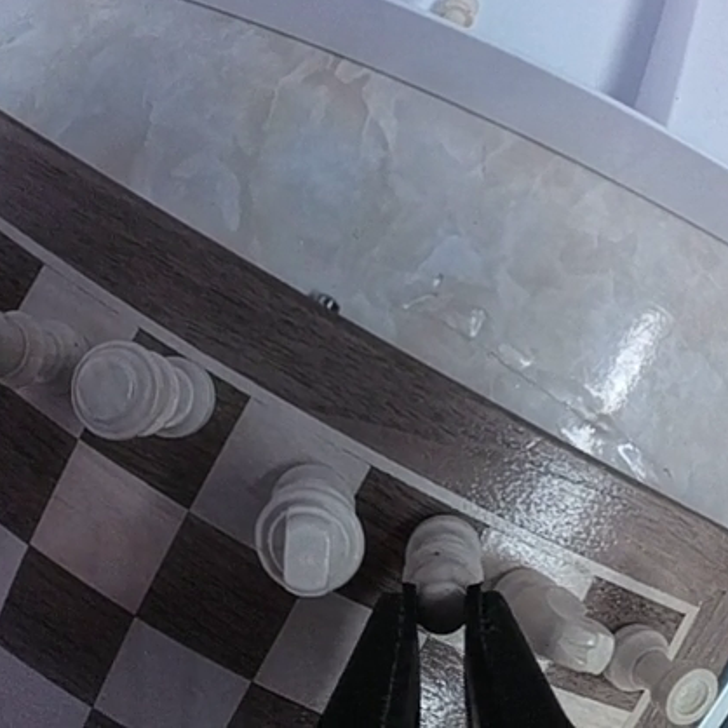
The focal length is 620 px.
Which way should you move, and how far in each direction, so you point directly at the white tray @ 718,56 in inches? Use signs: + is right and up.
4.2, 3.3
